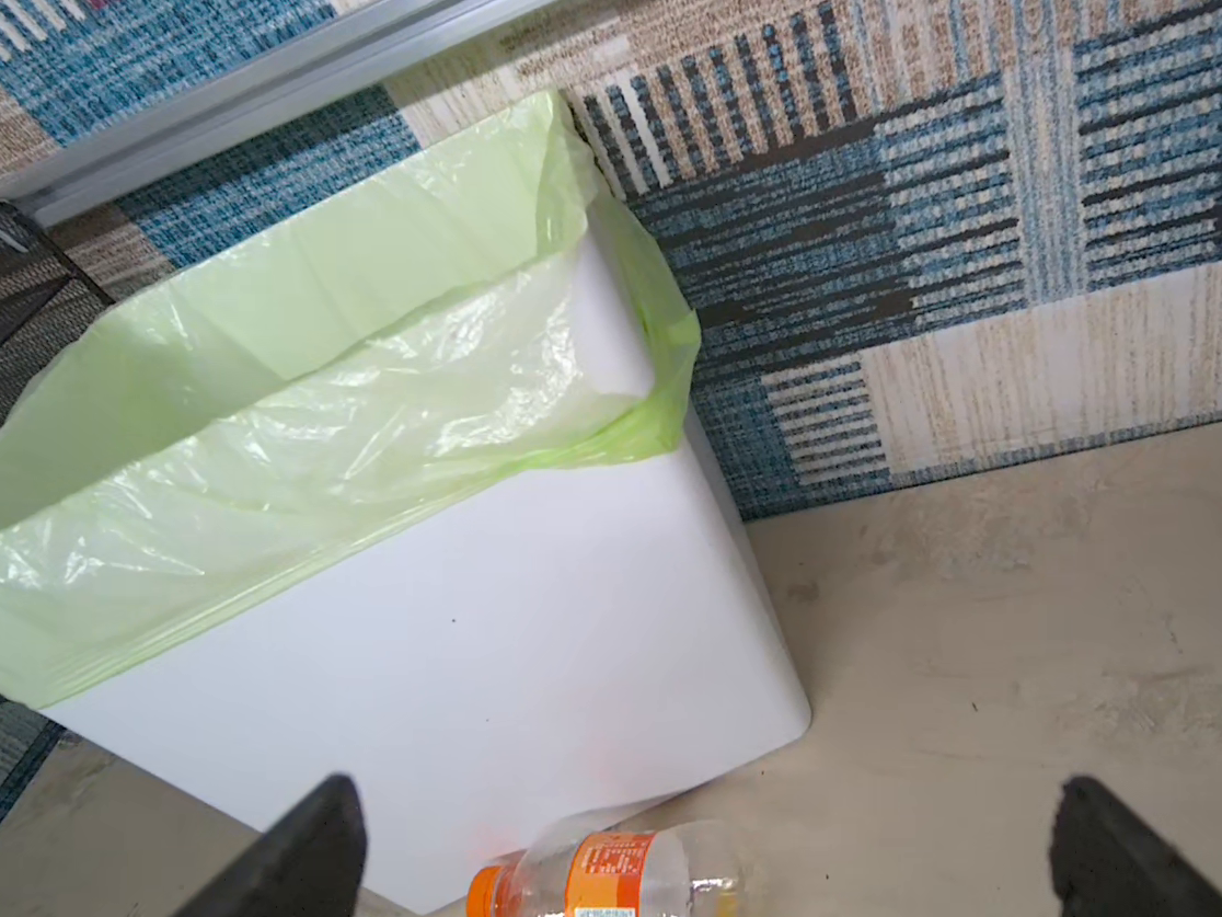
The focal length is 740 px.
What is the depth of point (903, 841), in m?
0.378
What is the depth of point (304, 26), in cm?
39.5
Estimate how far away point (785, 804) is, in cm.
41.2
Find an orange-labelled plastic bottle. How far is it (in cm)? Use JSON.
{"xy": [609, 902], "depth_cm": 35.2}
